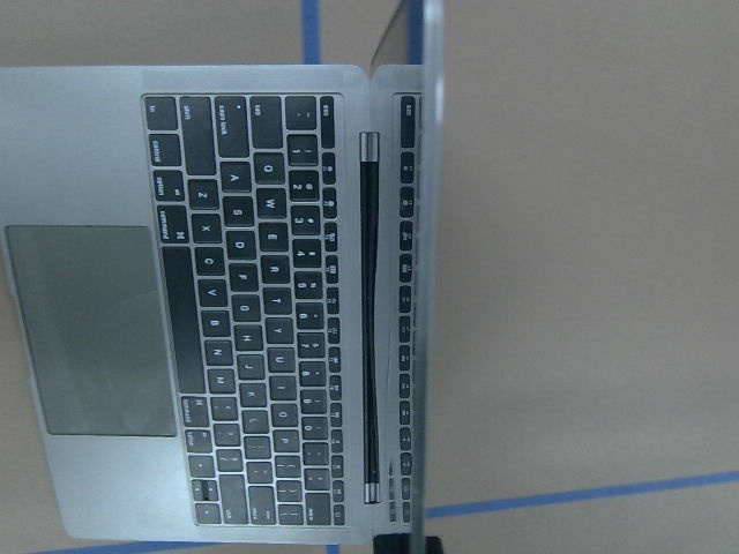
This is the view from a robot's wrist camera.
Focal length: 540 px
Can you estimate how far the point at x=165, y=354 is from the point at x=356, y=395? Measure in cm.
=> 11.7 centimetres
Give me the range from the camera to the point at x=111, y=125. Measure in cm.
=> 27.8 centimetres
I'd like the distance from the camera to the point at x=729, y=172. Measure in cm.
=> 36.1 centimetres
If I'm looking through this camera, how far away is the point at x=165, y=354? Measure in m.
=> 0.321 metres
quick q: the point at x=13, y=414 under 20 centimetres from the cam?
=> no
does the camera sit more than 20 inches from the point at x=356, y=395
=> no
